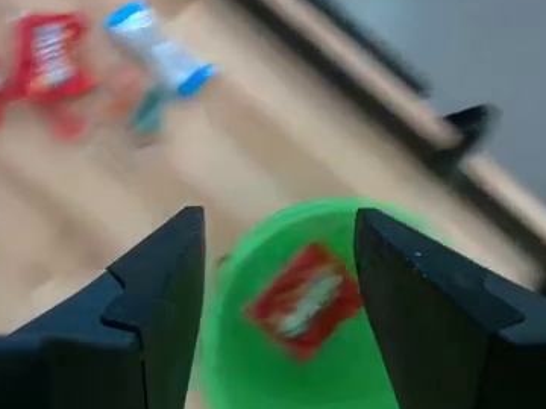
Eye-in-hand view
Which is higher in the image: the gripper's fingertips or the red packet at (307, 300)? the gripper's fingertips
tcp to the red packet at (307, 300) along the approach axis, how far 233 mm
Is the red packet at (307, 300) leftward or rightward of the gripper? right
